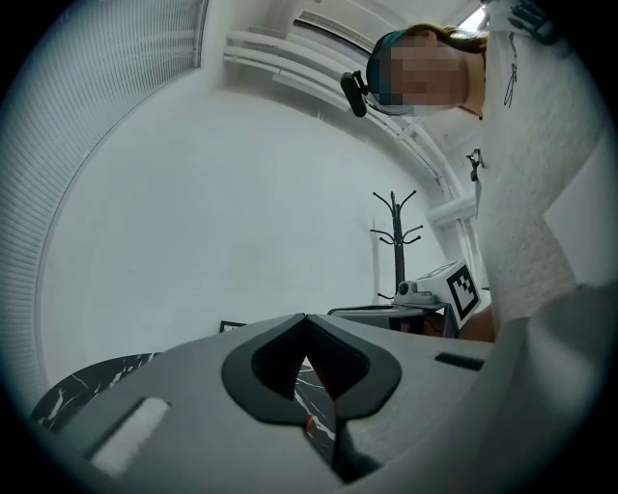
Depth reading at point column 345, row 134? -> 133.1 cm
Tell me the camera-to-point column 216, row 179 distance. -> 68.5 cm
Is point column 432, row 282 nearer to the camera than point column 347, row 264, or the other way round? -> point column 432, row 282
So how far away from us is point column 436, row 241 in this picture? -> 159.1 cm
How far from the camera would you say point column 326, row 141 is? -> 115.4 cm
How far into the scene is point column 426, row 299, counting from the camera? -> 14.6 cm
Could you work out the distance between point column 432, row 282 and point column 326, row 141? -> 140.6 cm
